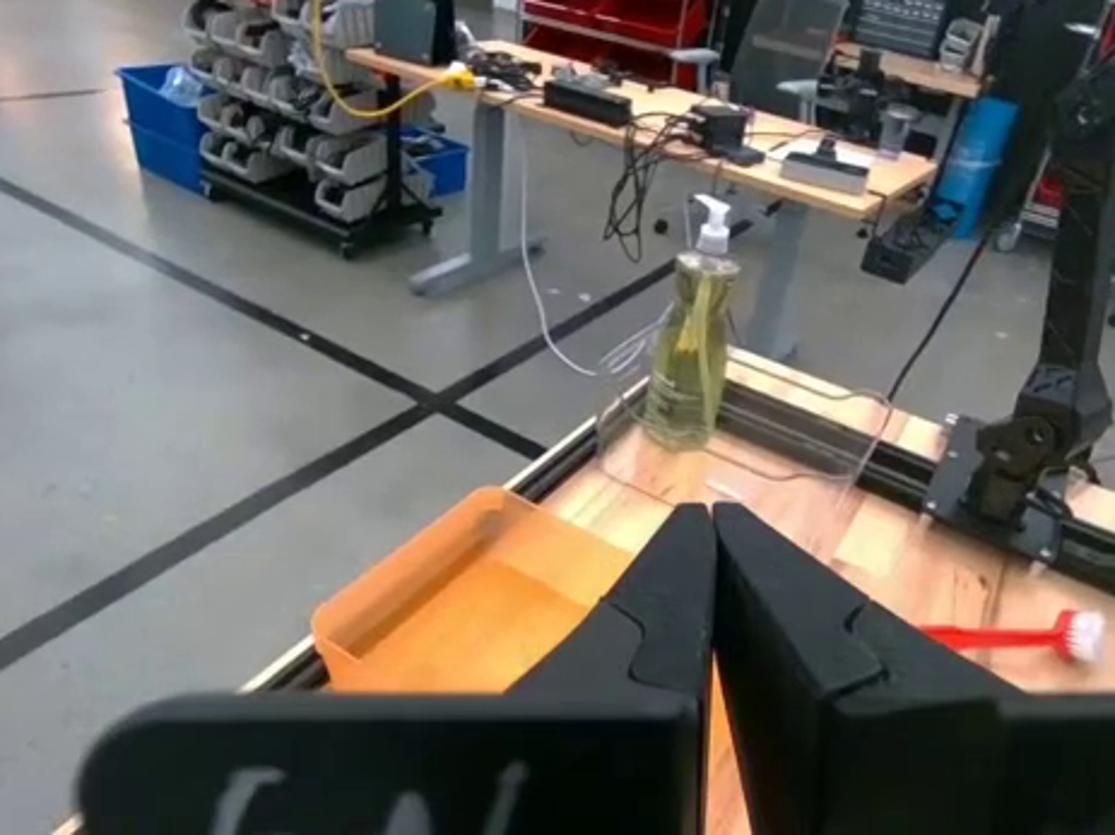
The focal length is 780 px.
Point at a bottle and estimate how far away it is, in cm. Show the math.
Location: (682, 400)
Endpoints: (673, 449), (722, 204)
Apparent size = √((722 − 673)² + (449 − 204)²) = 250 px
Actual size ≈ 24.0 cm
Distance from the camera = focal length × actual size / apparent size = 780 × 24.0 / 250 = 74.9 cm
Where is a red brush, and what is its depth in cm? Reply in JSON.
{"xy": [1075, 638], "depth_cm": 62.0}
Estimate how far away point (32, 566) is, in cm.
159.5
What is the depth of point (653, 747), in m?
0.03
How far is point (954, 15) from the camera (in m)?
3.97
